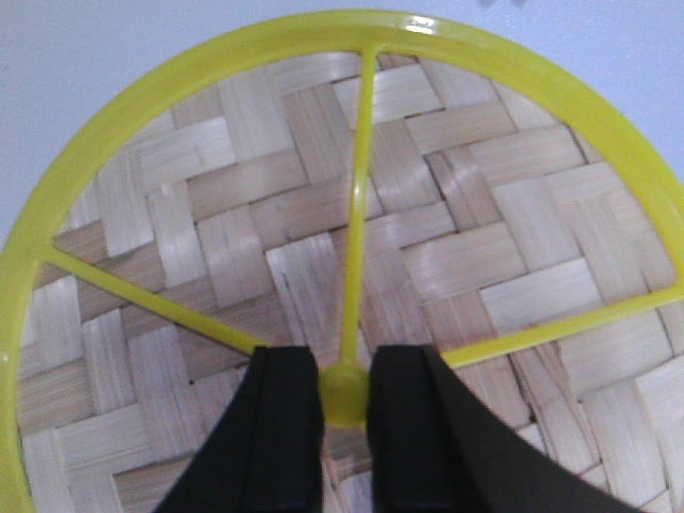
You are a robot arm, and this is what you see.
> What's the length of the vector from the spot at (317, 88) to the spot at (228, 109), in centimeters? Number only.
2.6
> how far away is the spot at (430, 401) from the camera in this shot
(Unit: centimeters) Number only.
9.4
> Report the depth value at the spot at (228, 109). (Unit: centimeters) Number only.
15.0
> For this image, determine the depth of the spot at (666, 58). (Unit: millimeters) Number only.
312
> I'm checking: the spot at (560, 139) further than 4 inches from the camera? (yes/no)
yes
